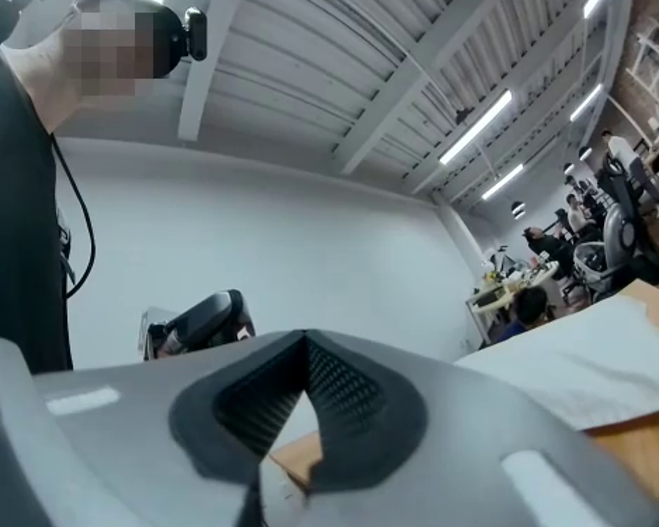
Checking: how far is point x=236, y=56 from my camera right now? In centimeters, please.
102.4 cm
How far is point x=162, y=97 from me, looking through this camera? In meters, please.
1.031 m
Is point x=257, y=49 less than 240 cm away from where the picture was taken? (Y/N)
Y
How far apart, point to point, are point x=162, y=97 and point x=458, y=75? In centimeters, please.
321.0 cm
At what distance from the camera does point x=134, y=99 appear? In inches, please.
36.0 in
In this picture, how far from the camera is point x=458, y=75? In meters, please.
1.786 m
